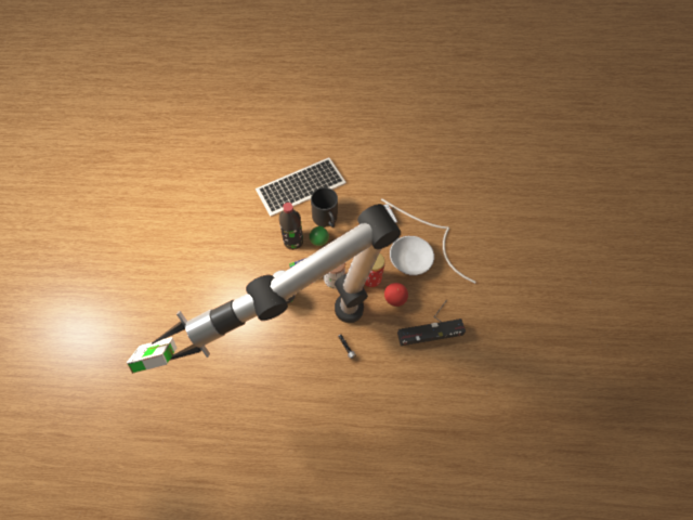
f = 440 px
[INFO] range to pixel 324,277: 1.4 m.
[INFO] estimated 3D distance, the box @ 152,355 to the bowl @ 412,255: 0.9 m.
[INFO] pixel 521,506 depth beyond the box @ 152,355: 0.2 m.
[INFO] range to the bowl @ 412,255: 1.5 m.
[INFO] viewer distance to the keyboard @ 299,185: 1.6 m.
